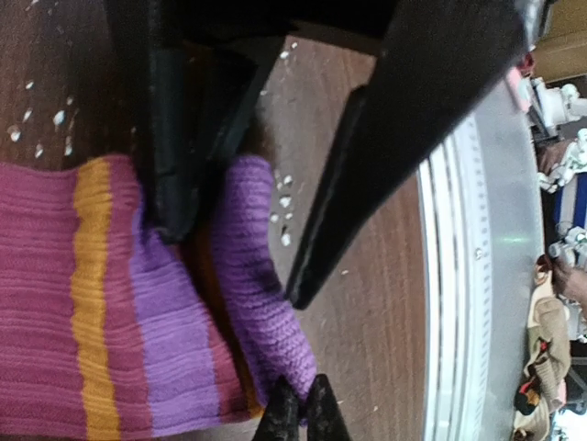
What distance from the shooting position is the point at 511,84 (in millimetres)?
413

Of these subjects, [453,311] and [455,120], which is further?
[453,311]

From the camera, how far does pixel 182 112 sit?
6.8 centimetres

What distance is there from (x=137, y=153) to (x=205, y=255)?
39mm

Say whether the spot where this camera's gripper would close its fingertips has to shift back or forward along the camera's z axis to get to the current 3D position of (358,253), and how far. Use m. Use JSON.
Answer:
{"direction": "forward", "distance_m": 0.052}

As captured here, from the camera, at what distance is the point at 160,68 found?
0.055 m

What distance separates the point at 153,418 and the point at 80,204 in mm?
65

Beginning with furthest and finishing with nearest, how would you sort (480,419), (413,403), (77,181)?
(480,419)
(413,403)
(77,181)

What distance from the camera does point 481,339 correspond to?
0.809 ft

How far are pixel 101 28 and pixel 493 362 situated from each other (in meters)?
0.413

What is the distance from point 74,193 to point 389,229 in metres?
0.144

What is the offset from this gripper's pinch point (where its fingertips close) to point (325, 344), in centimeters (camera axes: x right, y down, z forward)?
(0.9, -0.2, 3.7)

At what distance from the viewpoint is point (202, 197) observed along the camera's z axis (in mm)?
92

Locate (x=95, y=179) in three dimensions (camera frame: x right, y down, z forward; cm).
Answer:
(-5.3, -1.3, 6.7)

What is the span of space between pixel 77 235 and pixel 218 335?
51mm

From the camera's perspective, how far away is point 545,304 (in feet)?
1.351

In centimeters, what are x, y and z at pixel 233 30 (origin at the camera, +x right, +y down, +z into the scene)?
(-1.8, -5.4, 7.1)

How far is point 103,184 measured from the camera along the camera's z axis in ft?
0.223

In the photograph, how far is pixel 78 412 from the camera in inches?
2.43

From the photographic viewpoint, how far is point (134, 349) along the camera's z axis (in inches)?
2.83

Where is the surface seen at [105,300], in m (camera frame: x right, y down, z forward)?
(-0.051, 0.019, 0.069)

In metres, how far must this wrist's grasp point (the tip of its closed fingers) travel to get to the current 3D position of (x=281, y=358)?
0.019

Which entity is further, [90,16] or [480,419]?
[480,419]

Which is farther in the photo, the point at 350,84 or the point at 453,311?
the point at 453,311

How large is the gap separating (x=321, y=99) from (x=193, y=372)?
4.90 inches

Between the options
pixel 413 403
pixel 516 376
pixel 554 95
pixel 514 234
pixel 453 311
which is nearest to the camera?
pixel 413 403

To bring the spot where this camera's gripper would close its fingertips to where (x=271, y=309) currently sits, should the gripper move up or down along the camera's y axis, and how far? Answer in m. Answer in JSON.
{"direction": "up", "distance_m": 0.030}
